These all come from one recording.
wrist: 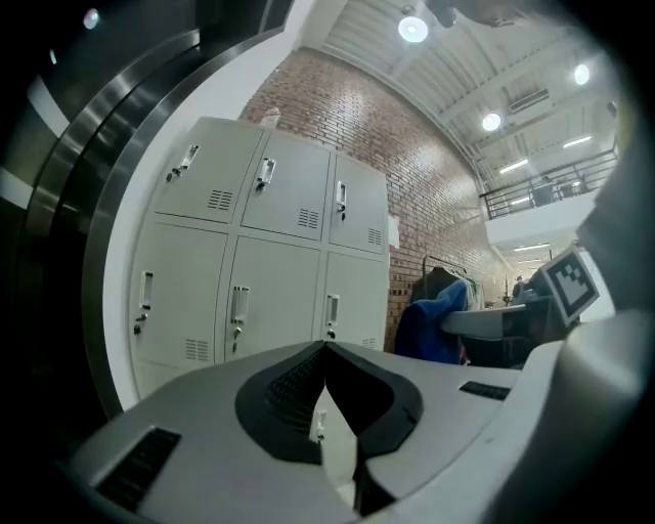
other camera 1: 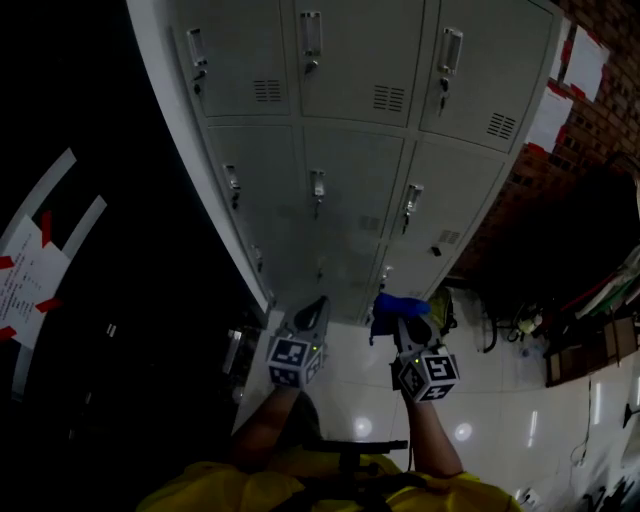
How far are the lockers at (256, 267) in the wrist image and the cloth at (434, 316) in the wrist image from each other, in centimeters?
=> 42.6
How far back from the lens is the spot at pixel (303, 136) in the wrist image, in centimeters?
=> 100.6
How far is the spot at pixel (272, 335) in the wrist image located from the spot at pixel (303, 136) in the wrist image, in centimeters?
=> 133.6
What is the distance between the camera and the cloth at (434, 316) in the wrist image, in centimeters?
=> 14.1
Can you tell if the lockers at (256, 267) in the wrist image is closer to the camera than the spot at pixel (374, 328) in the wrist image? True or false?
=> True.
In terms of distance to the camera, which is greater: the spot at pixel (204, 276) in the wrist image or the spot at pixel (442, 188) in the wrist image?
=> spot at pixel (442, 188) in the wrist image
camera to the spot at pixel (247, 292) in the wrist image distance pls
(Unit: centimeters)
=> 40.4
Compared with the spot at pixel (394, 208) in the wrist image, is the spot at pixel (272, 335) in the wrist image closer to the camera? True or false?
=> True.
